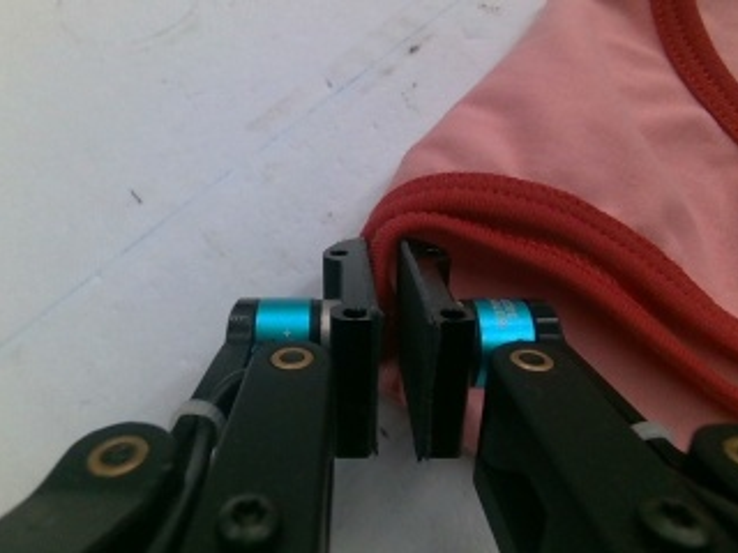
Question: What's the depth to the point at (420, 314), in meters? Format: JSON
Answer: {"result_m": 0.084}

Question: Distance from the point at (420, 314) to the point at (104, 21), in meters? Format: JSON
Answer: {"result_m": 0.155}

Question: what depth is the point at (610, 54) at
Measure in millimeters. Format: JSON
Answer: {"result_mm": 146}

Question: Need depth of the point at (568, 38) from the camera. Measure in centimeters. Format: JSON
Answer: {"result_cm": 14.4}

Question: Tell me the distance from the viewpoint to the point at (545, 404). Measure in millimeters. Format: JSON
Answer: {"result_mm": 66}

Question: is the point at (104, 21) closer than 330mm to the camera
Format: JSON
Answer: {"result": true}

